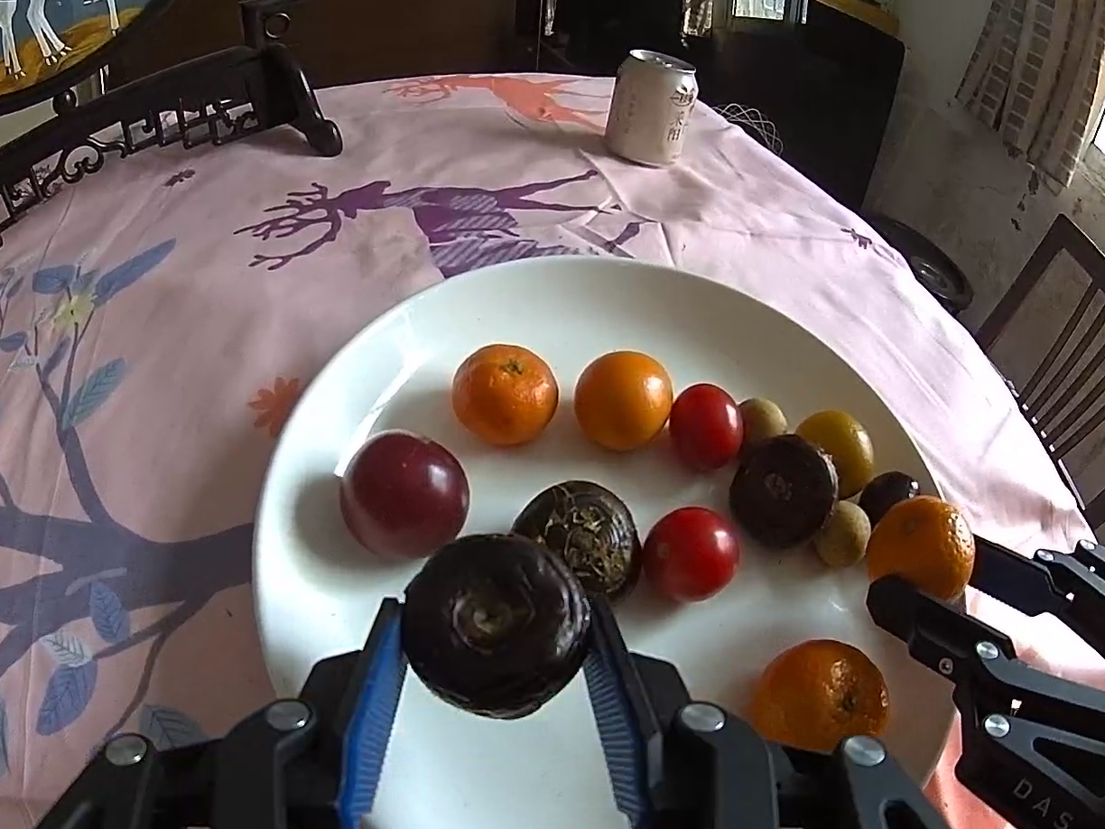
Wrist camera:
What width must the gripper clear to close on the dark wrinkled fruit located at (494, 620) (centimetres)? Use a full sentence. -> The breadth of the dark wrinkled fruit located at (494, 620) is about 3.8 cm.
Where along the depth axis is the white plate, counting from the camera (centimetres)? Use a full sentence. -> The z-distance from the camera to the white plate is 13.3 cm.
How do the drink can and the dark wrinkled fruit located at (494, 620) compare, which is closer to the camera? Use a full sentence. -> Between the drink can and the dark wrinkled fruit located at (494, 620), the lens is nearest to the dark wrinkled fruit.
